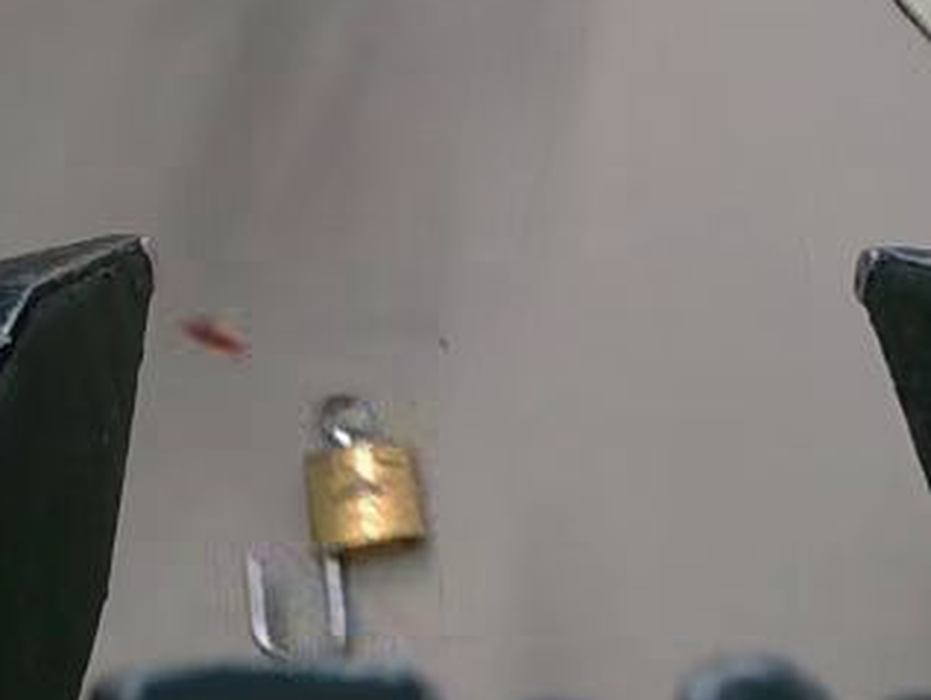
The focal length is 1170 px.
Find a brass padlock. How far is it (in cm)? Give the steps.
Position in the image: (364, 478)
Opposite edges: (306, 482), (413, 465)
Size in pixels = √((413 − 306)² + (482 − 465)²) = 108 px
True size ≈ 2.2 cm
Depth = focal length × true size ÷ size in pixels = 1170 × 2.2 ÷ 108 = 23.8 cm
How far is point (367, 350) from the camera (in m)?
0.26
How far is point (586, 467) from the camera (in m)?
0.24
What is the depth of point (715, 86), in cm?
30.6
